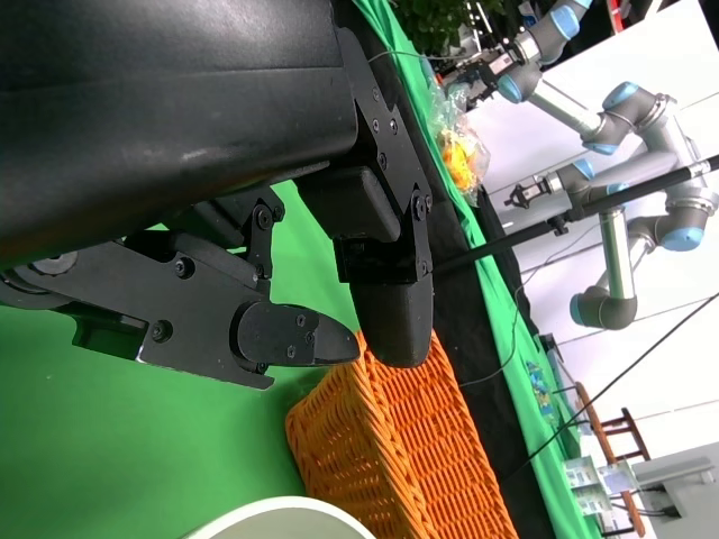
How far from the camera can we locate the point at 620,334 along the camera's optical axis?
1820 millimetres

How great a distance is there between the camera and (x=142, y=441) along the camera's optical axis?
20.6cm

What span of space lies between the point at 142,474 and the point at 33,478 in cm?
4.5

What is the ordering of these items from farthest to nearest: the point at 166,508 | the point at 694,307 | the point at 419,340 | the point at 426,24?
the point at 426,24 → the point at 694,307 → the point at 166,508 → the point at 419,340

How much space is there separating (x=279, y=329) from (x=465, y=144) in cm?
94.7

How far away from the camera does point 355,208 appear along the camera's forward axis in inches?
4.48

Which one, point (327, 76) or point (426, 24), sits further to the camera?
point (426, 24)

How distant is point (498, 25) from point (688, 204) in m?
3.769

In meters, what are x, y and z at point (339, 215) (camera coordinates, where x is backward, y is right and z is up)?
(-0.117, -0.007, 0.015)

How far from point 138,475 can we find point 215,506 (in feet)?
0.160

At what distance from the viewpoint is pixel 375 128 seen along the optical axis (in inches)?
4.31

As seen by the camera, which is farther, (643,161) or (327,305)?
(643,161)

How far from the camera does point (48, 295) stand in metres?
0.072

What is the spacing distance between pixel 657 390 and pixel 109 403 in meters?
2.092

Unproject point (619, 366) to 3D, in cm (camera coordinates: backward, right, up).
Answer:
(-183.1, 106.0, -40.5)

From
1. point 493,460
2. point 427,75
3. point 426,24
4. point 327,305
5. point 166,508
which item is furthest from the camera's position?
point 426,24

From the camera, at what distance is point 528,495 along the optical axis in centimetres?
84.4

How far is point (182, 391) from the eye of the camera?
0.781 feet

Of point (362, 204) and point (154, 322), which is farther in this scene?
point (362, 204)

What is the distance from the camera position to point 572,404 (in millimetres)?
1299

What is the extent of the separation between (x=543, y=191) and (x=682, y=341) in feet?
3.080

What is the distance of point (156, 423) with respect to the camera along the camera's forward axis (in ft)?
0.712

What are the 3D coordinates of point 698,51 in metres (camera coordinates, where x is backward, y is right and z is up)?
(-1.619, 1.232, 0.815)
